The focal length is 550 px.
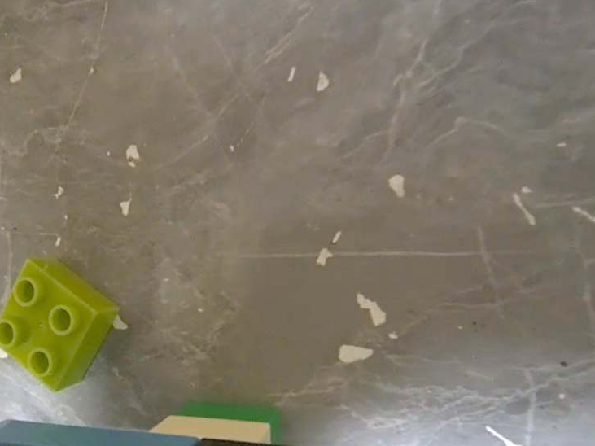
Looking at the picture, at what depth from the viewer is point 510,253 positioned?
0.171m

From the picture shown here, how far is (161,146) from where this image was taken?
0.180m

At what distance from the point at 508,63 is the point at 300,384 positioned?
0.327ft

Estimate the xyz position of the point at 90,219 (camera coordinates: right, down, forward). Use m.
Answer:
(-0.070, -0.002, 0.180)

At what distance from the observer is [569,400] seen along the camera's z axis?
0.168 meters

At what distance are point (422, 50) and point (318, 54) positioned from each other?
28mm

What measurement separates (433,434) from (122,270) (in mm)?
107

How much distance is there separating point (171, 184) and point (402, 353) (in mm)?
86

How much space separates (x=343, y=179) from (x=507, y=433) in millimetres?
82

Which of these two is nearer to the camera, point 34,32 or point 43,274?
point 43,274

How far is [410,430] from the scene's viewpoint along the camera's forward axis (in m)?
0.170

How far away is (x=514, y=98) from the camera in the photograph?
17.4 cm

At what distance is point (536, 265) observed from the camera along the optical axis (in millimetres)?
171

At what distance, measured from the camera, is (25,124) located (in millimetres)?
184

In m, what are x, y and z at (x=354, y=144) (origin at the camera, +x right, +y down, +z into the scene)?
(0.014, -0.020, 0.176)

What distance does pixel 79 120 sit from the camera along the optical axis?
183 mm

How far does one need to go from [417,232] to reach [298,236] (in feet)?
0.109

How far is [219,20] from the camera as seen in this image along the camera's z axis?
0.181m

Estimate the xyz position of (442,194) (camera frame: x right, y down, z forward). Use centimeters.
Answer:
(3.8, -0.6, 17.4)
